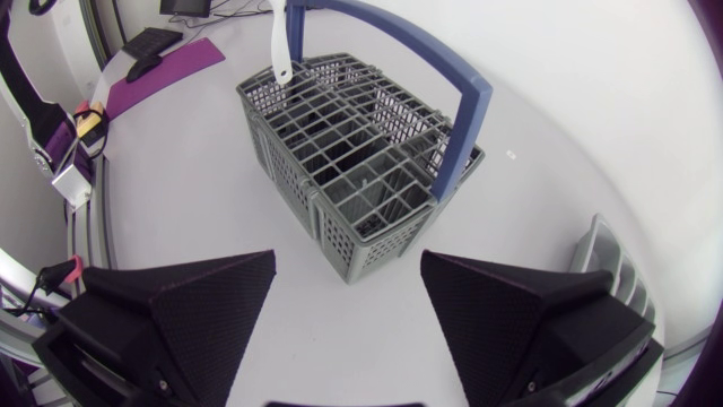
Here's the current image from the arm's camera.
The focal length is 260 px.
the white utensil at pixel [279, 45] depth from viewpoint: 21cm
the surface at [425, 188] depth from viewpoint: 18cm
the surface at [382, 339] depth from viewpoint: 22cm
